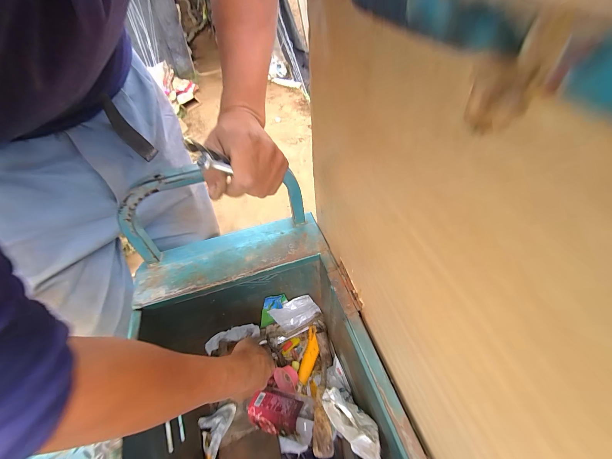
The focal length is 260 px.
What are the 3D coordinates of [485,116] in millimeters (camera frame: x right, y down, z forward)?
(66, -42, 97)

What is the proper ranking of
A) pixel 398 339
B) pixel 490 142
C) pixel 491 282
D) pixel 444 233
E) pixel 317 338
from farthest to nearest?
pixel 317 338
pixel 398 339
pixel 444 233
pixel 491 282
pixel 490 142

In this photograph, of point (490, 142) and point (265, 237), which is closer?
point (490, 142)

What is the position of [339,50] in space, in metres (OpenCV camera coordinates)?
(0.025, -0.134, 0.196)

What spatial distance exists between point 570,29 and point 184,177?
0.36 meters

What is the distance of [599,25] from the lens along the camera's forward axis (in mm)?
61

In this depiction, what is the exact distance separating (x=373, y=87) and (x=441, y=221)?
0.09m

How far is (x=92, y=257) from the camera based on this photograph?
0.45m

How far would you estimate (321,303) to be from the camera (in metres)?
0.66

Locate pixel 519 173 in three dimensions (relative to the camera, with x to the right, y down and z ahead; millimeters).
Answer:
(73, -19, 89)

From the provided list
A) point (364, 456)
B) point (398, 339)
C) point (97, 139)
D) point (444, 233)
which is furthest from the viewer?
point (97, 139)

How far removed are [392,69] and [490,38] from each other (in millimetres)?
61

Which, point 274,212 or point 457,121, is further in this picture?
point 274,212

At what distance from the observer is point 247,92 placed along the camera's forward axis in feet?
1.07

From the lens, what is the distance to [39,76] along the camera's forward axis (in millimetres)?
181

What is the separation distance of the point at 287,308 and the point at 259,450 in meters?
0.27

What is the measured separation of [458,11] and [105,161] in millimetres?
517

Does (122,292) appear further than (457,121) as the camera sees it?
Yes

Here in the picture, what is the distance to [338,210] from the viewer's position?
0.32m

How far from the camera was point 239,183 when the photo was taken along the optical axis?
10.56 inches

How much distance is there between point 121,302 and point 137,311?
133 mm

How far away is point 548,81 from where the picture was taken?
74 mm

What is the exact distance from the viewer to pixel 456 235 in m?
0.13
